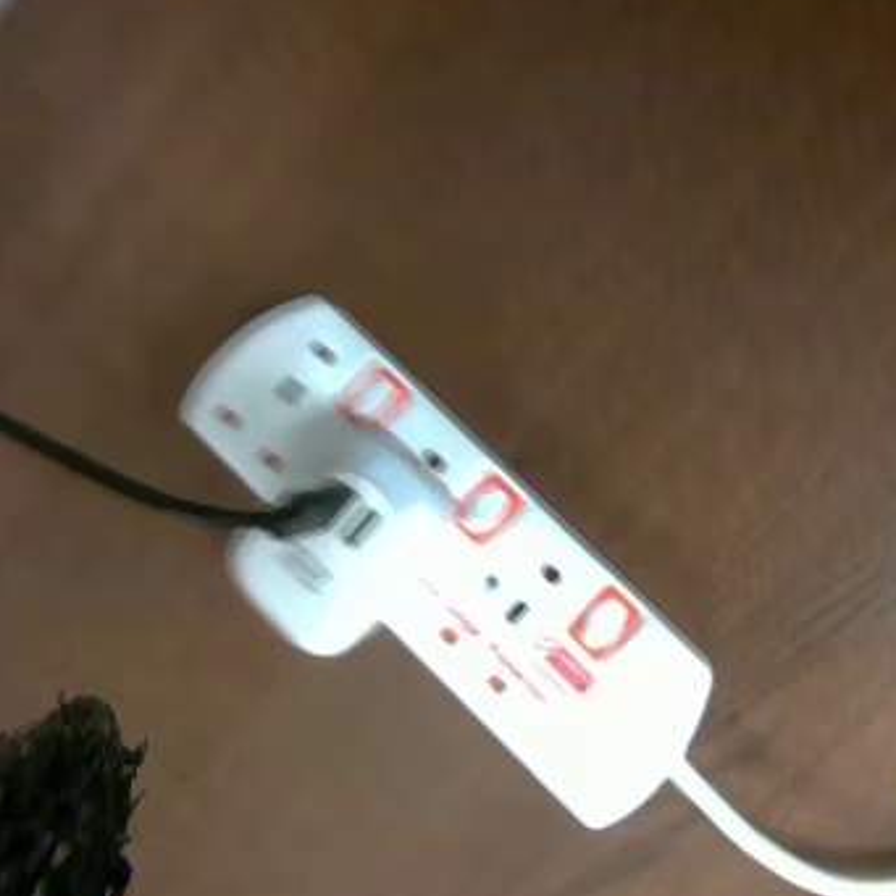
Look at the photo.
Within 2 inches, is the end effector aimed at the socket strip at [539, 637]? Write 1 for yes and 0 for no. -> 0
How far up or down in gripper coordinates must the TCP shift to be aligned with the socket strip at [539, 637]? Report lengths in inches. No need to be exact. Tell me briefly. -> It's 4 inches down in the gripper's frame.
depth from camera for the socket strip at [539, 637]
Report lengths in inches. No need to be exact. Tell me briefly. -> 11 inches from the camera.
